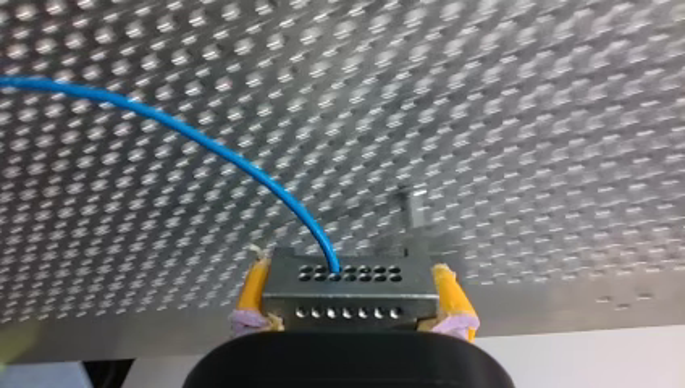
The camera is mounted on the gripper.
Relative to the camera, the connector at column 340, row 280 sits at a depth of 4.3 inches.
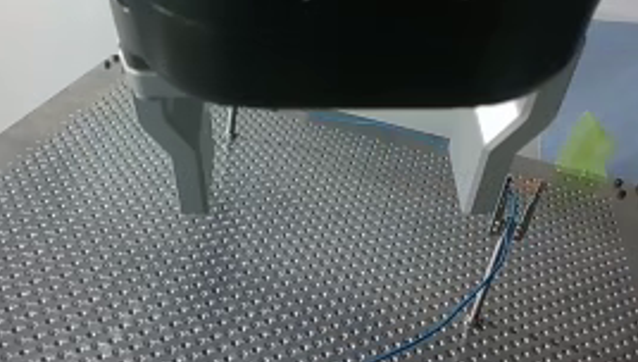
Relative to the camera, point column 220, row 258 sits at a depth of 29.5 inches.
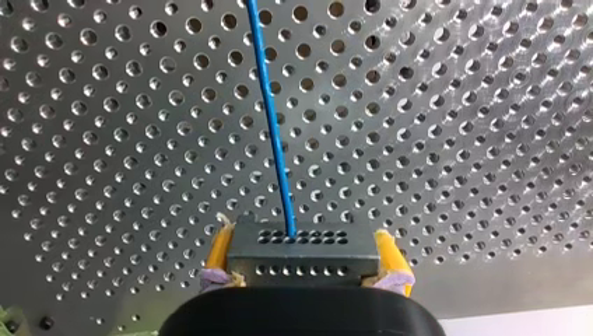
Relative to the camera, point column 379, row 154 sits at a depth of 10.9 inches.
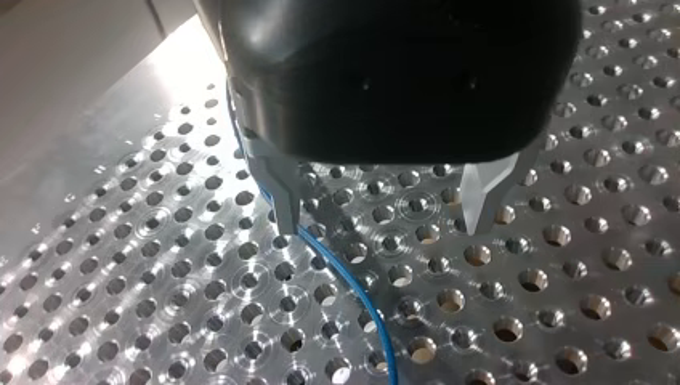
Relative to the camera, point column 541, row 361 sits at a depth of 6.0 inches.
